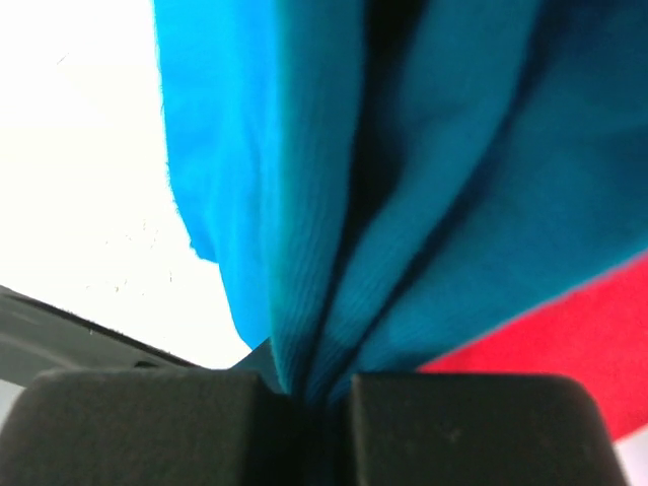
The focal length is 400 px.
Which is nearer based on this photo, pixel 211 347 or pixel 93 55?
pixel 93 55

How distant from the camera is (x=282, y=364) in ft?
0.266

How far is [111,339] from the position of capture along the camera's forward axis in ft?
1.093

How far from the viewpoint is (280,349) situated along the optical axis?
0.087 meters

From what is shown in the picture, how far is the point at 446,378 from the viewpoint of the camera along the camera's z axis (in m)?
0.034

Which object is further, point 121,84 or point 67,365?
point 67,365

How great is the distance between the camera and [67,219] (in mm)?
265

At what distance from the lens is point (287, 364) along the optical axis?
0.081 meters

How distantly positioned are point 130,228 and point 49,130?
73 millimetres

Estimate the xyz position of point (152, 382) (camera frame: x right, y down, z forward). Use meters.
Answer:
(-0.015, 0.012, 0.033)

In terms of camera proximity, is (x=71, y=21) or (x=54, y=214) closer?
(x=71, y=21)

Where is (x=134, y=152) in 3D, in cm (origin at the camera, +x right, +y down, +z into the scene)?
(-11.2, -5.3, 23.4)

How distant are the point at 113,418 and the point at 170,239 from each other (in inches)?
9.99

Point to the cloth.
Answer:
(406, 203)

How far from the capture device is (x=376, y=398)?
0.032m

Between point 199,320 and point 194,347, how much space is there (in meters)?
0.035

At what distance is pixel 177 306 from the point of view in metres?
0.305

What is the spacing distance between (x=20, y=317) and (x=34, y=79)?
208 mm
